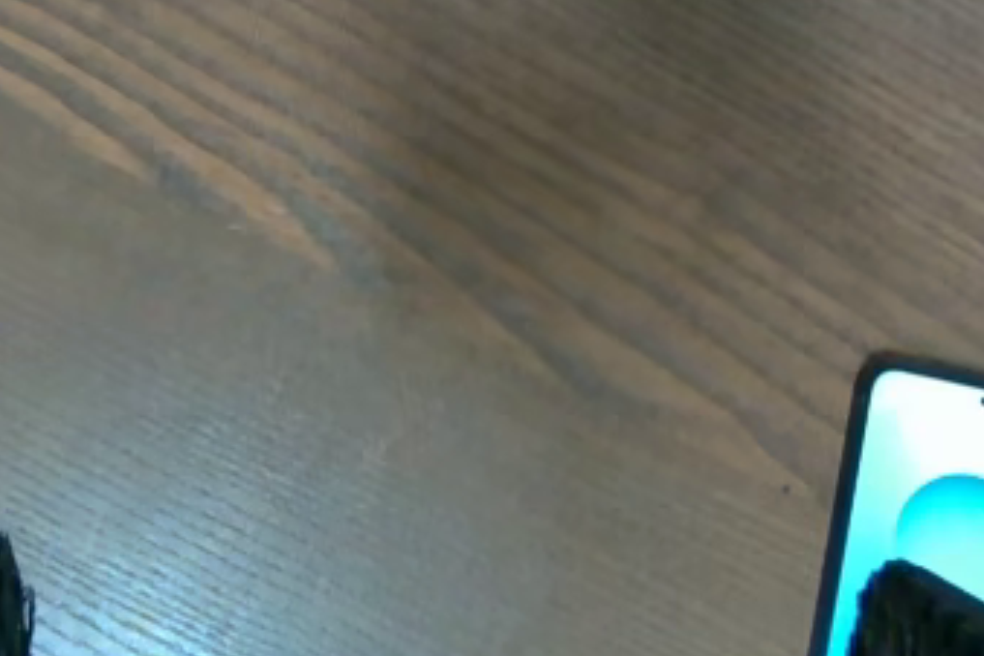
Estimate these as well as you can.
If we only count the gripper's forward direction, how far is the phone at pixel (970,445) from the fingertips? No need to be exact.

16 centimeters.

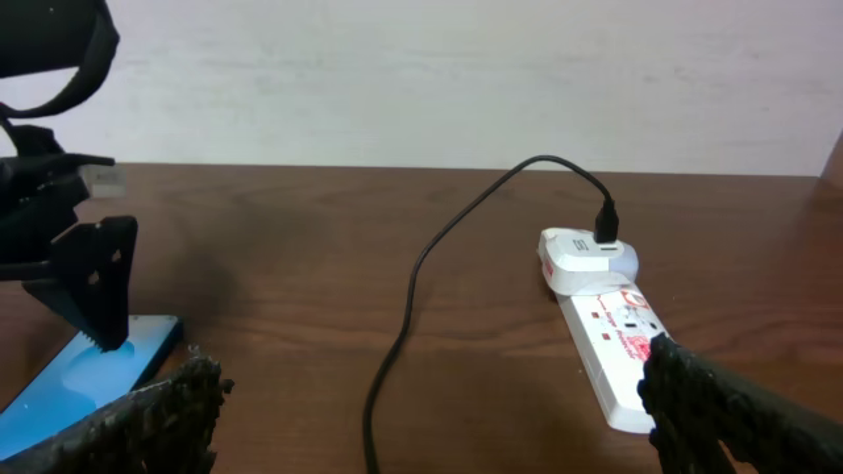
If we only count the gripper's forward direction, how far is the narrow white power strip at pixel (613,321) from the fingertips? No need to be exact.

19 centimeters.

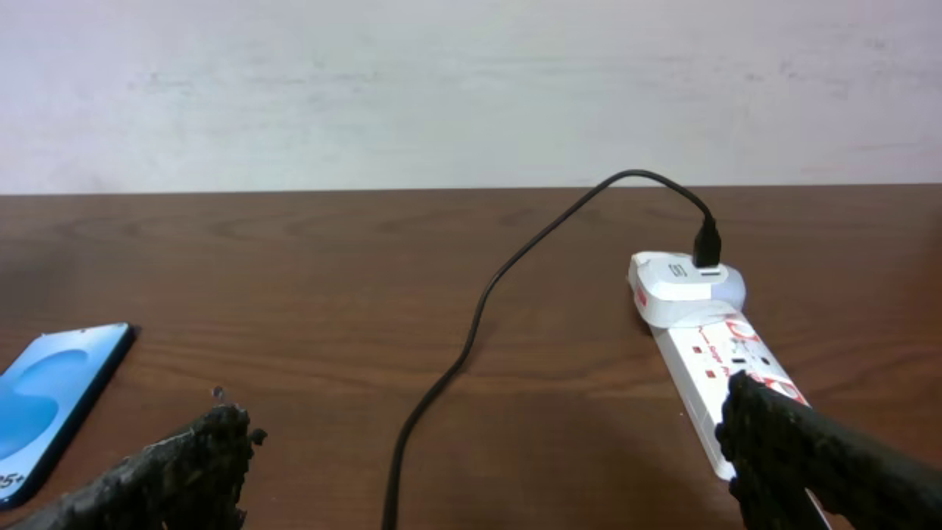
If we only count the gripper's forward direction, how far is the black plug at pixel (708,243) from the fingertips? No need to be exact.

23 centimeters.

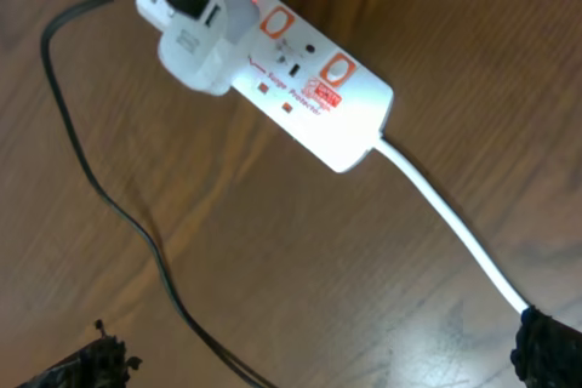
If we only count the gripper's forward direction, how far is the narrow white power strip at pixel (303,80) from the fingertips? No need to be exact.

20 centimeters.

